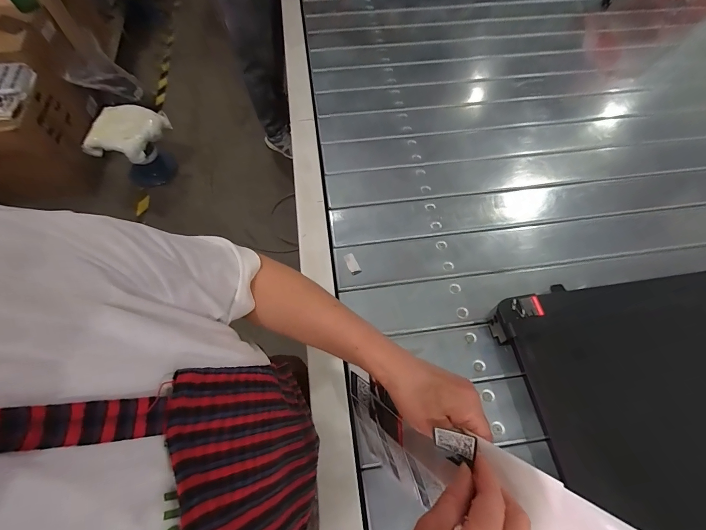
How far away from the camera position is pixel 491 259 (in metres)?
0.69

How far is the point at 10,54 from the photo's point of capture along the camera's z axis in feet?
4.75

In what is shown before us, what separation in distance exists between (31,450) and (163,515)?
0.229ft

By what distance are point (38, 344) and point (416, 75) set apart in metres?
1.15

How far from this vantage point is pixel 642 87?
1.06 metres

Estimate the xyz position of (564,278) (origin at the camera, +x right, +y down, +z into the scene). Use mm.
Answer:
(424, 28, 659)

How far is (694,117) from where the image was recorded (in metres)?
0.98

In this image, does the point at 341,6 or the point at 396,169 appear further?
the point at 341,6

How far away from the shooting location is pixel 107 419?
0.16 meters

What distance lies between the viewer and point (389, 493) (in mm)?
495

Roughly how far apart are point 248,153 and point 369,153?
3.227ft

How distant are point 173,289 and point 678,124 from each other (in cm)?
136.6

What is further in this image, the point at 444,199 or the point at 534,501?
the point at 444,199

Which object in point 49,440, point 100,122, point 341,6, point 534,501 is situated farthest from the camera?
point 100,122

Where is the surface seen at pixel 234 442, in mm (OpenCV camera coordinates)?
(-80, 119, 221)

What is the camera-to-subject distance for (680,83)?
1.04 m

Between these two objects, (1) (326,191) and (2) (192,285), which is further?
(1) (326,191)

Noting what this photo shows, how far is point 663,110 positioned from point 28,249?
1.50m

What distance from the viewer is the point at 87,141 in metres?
1.47

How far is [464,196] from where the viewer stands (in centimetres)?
76.9

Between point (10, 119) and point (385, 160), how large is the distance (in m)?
1.53

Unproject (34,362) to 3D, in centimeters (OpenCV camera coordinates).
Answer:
(-14.6, 4.5, 15.1)

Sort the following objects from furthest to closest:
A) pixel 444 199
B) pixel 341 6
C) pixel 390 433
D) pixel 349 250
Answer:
pixel 341 6
pixel 444 199
pixel 349 250
pixel 390 433
